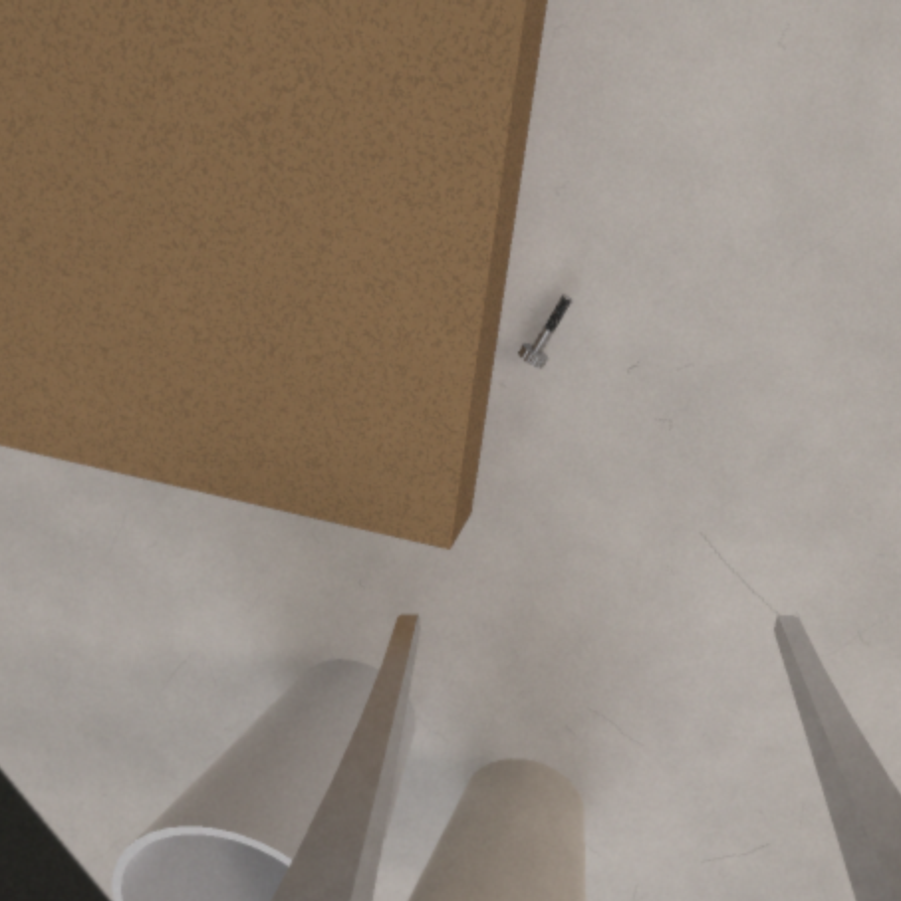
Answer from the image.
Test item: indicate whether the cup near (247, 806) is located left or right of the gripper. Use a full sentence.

To reach the cup near (247, 806), the hand has to go left.

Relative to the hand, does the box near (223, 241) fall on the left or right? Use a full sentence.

The side of the gripper that the box near (223, 241) is on is the left.

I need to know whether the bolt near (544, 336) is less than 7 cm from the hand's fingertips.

No.

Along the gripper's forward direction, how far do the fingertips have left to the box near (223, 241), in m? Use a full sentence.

In the pointing direction, the distance still to close between the jaws and the box near (223, 241) is 0.107 m.

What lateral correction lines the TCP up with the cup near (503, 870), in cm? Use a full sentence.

The off-center distance of the cup near (503, 870) from the gripper centerline is 2.5 cm to the left.

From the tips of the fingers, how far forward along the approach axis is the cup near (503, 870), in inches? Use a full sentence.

The remaining forward travel before the fingers are even with the cup near (503, 870) is 1.1 in.

